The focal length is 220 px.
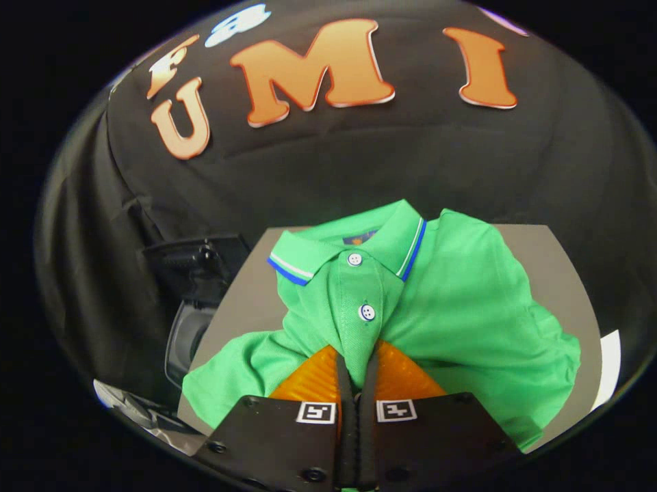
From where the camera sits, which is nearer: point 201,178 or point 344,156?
point 344,156

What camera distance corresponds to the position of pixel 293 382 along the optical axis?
91mm

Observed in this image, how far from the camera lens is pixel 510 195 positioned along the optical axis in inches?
18.69

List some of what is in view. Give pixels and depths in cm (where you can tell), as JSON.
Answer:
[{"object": "grey table", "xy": [557, 273]}, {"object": "green polo shirt", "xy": [454, 301]}, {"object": "washing machine", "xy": [191, 301], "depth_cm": 58.3}, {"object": "white strip", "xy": [608, 365]}]

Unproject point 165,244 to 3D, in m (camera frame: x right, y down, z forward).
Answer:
(-0.363, -0.007, 0.400)

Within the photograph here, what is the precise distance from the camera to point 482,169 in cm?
45.8

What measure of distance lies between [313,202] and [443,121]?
470 mm

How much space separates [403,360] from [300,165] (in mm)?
618

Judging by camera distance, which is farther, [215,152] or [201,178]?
[201,178]

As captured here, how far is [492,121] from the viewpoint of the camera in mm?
344

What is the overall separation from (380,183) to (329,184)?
0.147 metres

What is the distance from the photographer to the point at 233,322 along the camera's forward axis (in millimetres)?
211

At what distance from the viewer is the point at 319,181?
0.638 meters

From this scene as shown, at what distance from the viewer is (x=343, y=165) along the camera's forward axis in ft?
1.895

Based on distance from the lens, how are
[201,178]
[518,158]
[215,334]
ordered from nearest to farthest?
[215,334] → [518,158] → [201,178]

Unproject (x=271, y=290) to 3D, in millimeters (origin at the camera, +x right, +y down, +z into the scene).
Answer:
(-64, 56, 238)

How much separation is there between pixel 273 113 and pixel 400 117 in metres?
0.324

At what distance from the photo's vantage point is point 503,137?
361mm
